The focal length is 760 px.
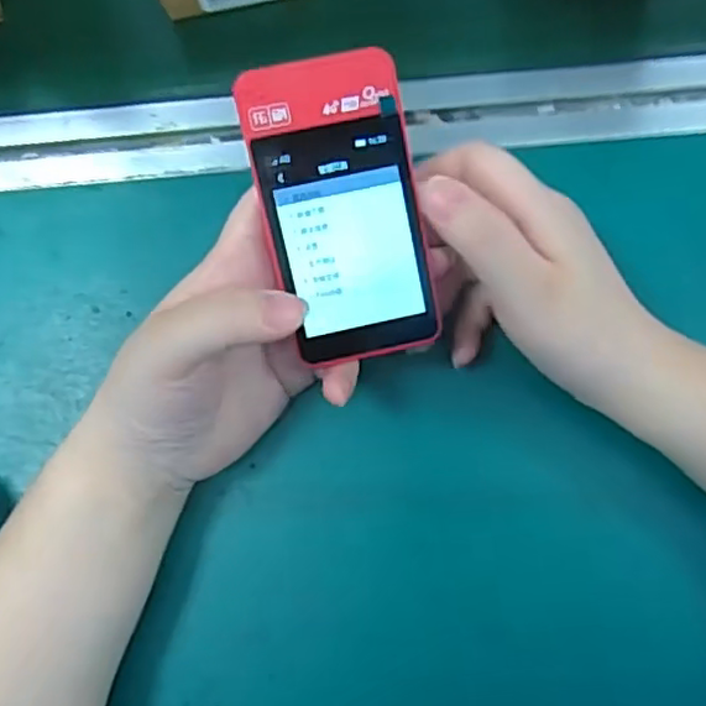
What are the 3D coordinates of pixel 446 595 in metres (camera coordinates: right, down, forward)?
(0.043, 0.109, 0.355)

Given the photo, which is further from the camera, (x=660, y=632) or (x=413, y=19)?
(x=413, y=19)

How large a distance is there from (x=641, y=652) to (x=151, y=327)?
25.4 cm

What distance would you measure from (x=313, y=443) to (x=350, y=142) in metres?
0.143

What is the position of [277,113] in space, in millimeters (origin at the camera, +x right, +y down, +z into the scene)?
(-28, -91, 284)

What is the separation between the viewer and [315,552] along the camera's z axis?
36.2 cm

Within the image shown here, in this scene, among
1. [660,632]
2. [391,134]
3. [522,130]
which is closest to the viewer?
[391,134]

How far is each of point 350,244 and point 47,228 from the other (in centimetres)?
17.0

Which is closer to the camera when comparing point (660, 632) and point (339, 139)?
point (339, 139)

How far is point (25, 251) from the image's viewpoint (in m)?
0.384

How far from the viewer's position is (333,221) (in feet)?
0.986

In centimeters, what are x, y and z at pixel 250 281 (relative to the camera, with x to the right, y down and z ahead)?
(-4.1, -2.9, 30.6)

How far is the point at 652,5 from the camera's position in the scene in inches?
16.05

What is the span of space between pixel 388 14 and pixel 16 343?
257mm

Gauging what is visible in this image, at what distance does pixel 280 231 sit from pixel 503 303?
0.300ft

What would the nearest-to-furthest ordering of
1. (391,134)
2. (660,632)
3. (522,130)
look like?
(391,134) → (660,632) → (522,130)

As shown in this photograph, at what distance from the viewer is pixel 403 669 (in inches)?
13.93

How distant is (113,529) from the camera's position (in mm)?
314

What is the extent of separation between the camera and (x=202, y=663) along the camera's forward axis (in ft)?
1.166

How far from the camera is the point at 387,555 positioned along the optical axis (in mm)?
361

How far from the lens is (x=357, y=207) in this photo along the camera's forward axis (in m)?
0.300

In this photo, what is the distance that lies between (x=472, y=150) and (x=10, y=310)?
0.238 meters

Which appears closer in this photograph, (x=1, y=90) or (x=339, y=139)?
(x=339, y=139)
